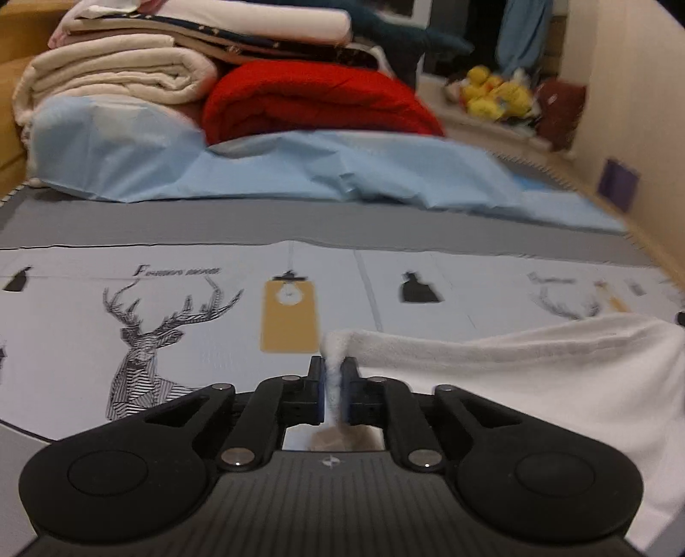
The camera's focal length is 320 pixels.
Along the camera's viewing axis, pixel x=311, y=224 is 517 millimetres out.
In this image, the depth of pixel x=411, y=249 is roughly 492 millimetres.
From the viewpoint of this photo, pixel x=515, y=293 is 434 millimetres away.
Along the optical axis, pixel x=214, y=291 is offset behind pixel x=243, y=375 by 82 millimetres.
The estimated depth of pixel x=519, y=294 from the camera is 433 millimetres.
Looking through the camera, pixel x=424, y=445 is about 64 millimetres away.
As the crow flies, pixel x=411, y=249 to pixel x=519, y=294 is 188 millimetres.
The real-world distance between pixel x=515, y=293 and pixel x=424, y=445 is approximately 451 millimetres.
